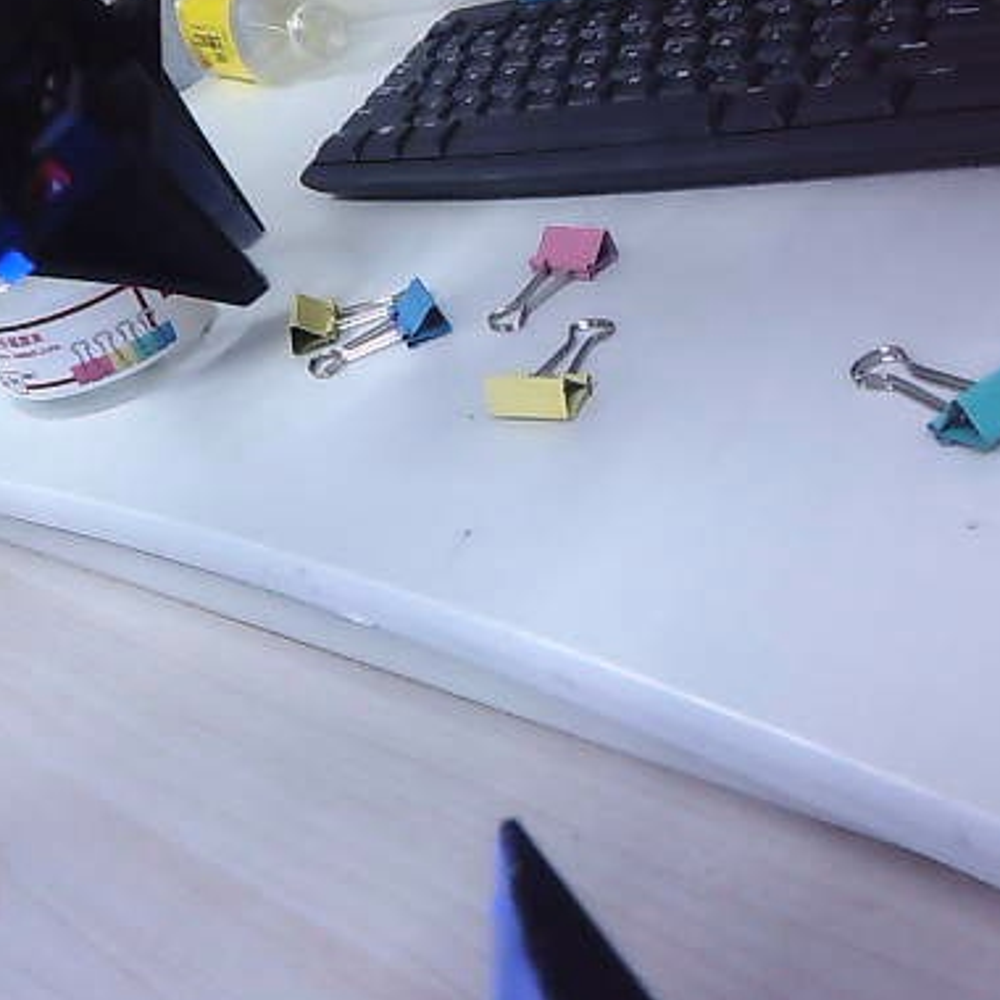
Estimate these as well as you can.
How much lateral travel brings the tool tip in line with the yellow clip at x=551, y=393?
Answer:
0.061 m to the right
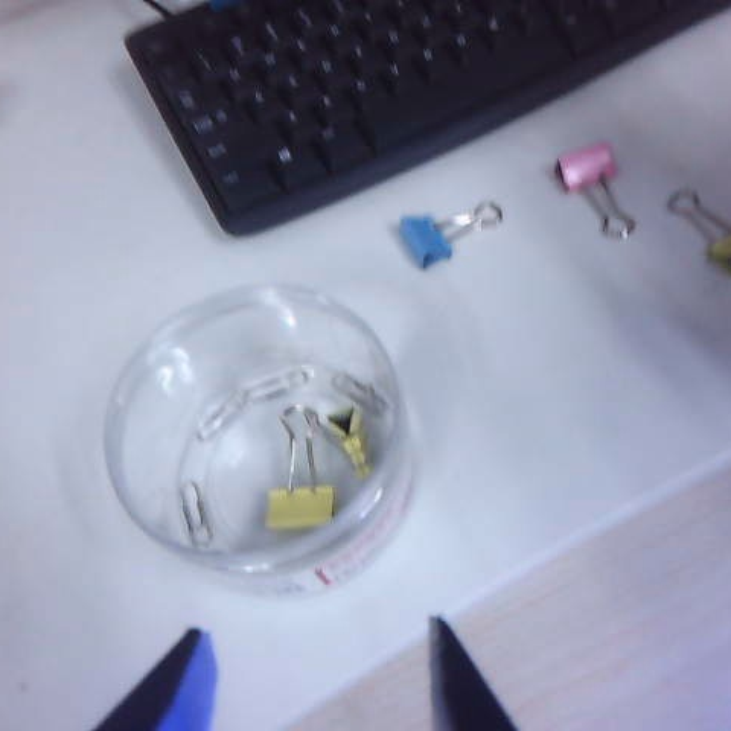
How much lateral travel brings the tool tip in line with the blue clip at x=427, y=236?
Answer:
0.025 m to the right
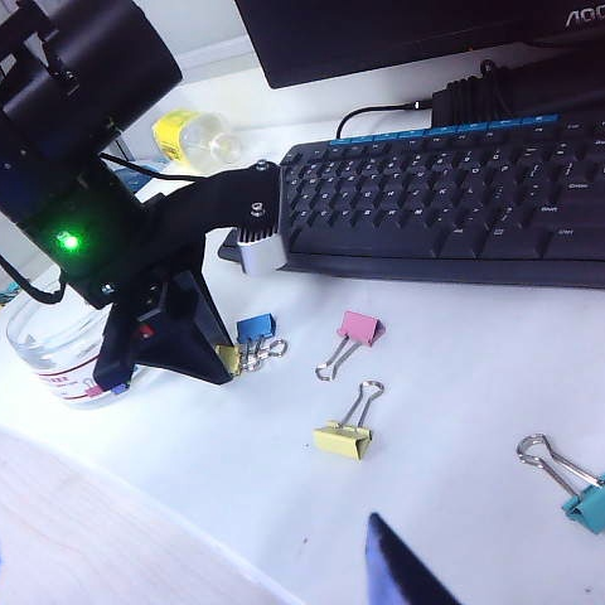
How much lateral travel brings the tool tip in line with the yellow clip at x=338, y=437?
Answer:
0.056 m to the right
